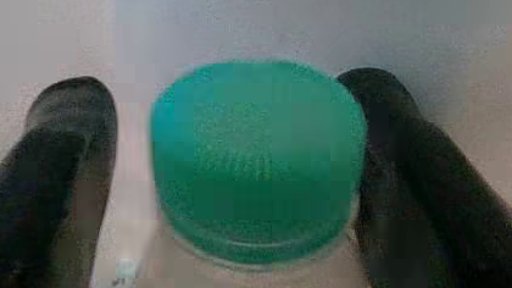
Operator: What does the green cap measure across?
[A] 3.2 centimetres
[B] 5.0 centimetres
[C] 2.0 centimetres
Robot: A
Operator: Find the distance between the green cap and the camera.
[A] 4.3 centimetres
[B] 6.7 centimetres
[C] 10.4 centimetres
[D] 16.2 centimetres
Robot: B
